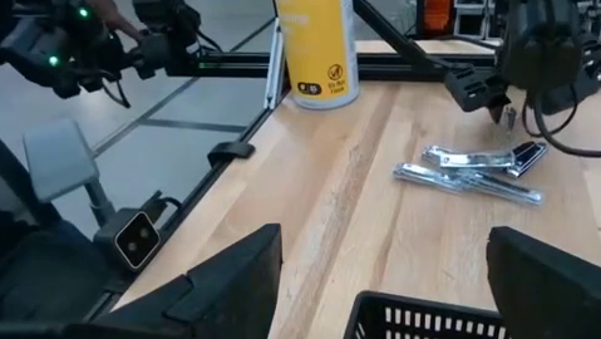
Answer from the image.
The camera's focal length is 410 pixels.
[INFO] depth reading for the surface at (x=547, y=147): 0.439 m
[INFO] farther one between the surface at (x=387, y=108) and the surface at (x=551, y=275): The surface at (x=387, y=108)
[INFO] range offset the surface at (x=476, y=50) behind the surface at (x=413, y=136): 0.147 m
